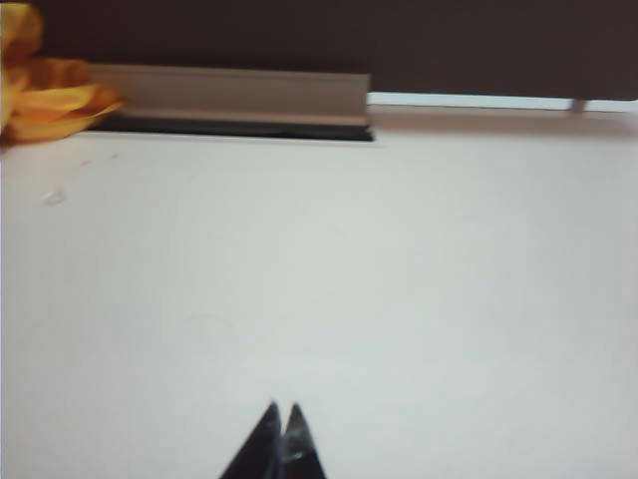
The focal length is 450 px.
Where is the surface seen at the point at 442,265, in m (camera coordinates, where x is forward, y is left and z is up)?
(0.353, -0.089, -0.020)

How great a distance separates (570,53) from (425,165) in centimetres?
30.3

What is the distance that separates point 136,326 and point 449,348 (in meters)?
0.197

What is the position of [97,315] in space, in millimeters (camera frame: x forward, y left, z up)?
(293, 148, -48)

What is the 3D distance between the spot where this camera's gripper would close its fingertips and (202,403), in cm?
16.6

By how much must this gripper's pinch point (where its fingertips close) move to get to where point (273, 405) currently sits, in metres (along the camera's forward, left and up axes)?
(0.148, 0.020, -0.050)

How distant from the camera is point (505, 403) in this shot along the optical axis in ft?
0.823

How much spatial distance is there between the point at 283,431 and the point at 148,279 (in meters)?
0.158

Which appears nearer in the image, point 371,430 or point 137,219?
point 371,430

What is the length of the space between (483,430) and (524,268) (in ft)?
0.516

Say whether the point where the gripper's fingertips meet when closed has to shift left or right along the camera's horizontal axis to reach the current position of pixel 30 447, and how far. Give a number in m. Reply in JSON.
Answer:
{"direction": "left", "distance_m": 0.135}

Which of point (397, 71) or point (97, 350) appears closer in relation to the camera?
point (97, 350)

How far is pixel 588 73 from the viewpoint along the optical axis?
2.087ft

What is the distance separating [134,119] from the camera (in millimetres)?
588

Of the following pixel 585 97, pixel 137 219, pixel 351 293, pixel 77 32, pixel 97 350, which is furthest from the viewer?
pixel 585 97

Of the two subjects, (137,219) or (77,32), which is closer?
(137,219)

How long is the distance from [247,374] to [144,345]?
68 millimetres

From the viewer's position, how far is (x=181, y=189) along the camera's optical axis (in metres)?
0.439

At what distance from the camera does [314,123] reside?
601mm

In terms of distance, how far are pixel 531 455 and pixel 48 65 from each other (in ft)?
2.217

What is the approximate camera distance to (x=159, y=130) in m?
0.562

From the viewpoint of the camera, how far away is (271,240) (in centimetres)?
37.1

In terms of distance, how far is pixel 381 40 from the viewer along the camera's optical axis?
604mm

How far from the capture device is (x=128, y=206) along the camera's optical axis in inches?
16.07

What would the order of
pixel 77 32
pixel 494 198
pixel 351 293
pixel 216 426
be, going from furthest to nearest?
pixel 77 32, pixel 494 198, pixel 351 293, pixel 216 426

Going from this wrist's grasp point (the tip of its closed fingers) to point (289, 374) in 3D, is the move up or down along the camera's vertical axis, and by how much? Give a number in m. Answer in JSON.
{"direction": "down", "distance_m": 0.039}

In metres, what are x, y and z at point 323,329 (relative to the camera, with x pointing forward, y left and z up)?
(0.291, 0.003, -0.057)
